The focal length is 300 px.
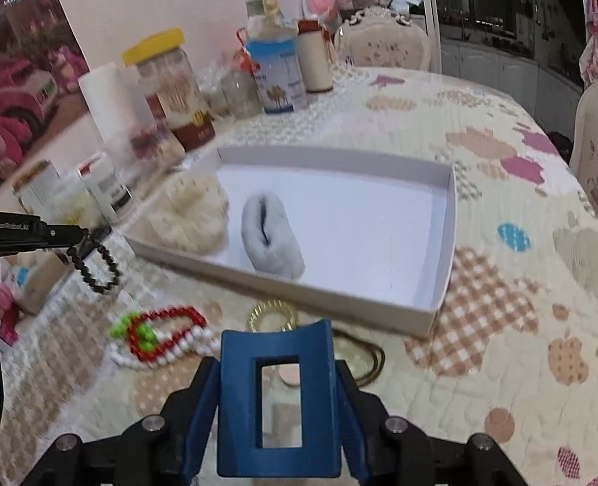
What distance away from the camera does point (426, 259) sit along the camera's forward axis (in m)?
0.25

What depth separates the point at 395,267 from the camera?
0.823ft

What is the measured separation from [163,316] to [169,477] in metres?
0.21

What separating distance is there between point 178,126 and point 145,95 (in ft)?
0.32

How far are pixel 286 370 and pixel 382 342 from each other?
0.07 meters

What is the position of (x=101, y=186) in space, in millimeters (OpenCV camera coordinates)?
(-279, -93, 362)

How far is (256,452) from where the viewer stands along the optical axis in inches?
3.56

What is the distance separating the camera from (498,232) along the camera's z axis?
0.870 ft

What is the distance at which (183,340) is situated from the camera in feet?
0.71

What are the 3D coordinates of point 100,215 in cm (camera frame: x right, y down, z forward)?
(-30.6, -5.4, 39.7)

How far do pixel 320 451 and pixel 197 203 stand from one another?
0.29 meters

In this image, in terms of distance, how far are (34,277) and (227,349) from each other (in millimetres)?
377

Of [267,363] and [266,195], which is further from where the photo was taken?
[266,195]

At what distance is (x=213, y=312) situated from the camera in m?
0.25

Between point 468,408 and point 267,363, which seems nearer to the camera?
point 267,363

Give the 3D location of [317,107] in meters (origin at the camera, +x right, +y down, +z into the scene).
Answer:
(0.043, -0.287, 0.594)

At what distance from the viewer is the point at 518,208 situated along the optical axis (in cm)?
28.9

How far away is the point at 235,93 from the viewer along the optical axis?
607mm

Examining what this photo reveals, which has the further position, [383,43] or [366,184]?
[383,43]

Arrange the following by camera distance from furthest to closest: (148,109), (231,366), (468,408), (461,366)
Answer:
(148,109), (461,366), (468,408), (231,366)

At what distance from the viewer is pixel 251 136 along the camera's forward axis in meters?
0.53

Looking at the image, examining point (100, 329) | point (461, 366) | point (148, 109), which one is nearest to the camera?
point (461, 366)

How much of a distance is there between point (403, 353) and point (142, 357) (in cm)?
20.3
